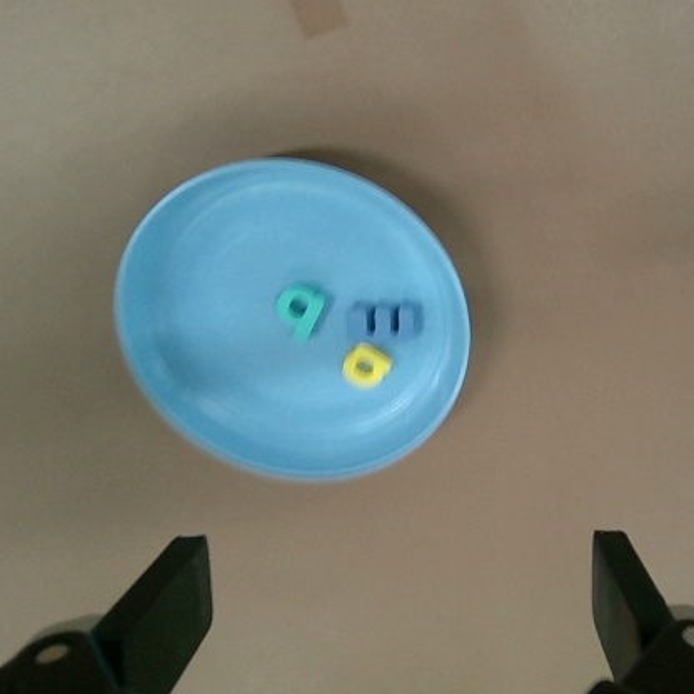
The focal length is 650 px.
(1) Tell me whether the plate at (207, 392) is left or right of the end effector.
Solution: left
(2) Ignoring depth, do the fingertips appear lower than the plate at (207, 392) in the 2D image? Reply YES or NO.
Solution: YES
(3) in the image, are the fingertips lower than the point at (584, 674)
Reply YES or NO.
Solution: NO
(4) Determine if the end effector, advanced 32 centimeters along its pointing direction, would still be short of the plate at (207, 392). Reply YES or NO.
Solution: NO
